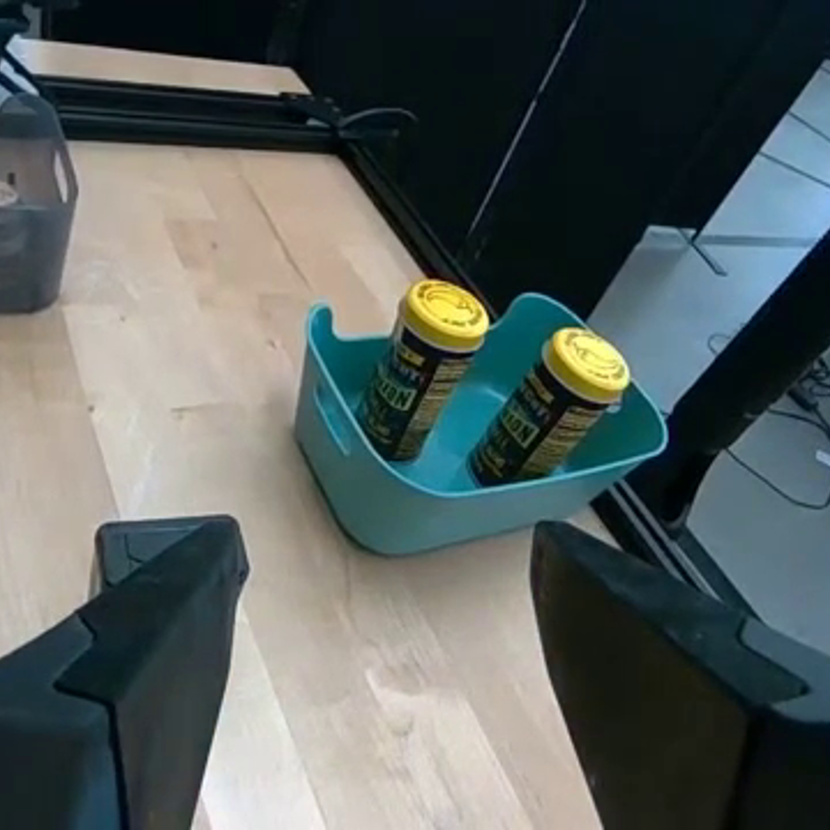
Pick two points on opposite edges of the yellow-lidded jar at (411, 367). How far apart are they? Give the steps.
Physical size ≈ 4.3 cm
Edges: (385, 354), (453, 388)
Size in pixels = √((453 - 385)² + (388 - 354)²) = 76 px
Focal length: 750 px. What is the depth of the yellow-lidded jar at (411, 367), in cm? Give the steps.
Depth = focal length × physical size / size in pixels = 750 × 4.3 / 76 = 42.4 cm
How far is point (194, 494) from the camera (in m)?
0.412
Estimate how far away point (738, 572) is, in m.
1.751
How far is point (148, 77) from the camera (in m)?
0.731
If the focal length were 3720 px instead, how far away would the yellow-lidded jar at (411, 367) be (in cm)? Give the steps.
Depth = focal length × physical size / size in pixels = 3720 × 4.3 / 76 = 210.5 cm
